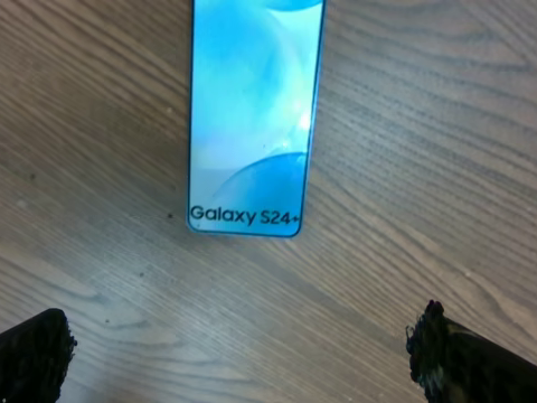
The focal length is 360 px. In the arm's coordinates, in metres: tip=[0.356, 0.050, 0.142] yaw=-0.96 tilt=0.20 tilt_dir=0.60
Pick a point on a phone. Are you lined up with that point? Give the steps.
Phone: at (255, 35)
Going straight down, the gripper lands at: (246, 199)
Offset right in the picture: about 0.004 m
Offset up in the picture: about 0.096 m
Picture right, in the arm's axes = (cos(yaw), sin(yaw)) = (cos(-0.96), sin(-0.96)) = (0.574, -0.819)
Picture up, in the arm's axes = (-sin(yaw), cos(yaw)) = (0.819, 0.574)
Move = offset right * picture right + offset up * picture up = 0.004 * (0.574, -0.819) + 0.096 * (0.819, 0.574) = (0.081, 0.052) m
New position = tip + move = (0.356, 0.050) + (0.081, 0.052) = (0.437, 0.102) m
Length of the move = sqrt(0.081^2 + 0.052^2) = 0.096 m
Lined up (within 0.02 m)? 0.096 >= 0.02, so no
